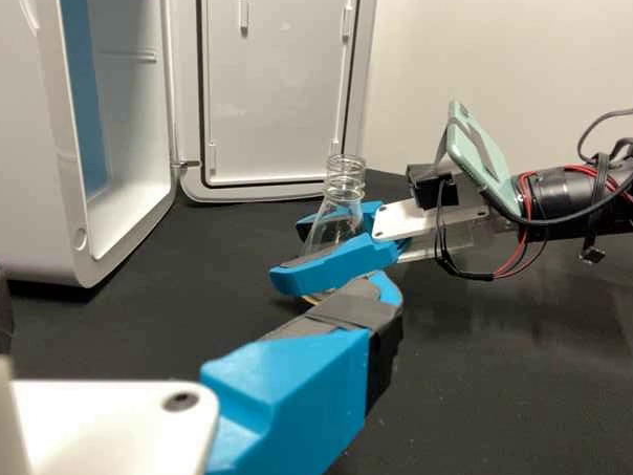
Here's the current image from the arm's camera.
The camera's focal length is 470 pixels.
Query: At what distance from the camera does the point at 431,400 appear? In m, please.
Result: The point at 431,400 lies at roughly 0.330 metres from the camera.
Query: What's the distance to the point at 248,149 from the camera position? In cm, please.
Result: The distance between the lens and the point at 248,149 is 61.6 centimetres.
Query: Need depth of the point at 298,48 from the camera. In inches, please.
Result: The point at 298,48 is at a depth of 23.4 inches.
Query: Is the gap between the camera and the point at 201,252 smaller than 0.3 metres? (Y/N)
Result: N.
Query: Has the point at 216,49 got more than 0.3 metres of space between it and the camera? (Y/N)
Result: Y.
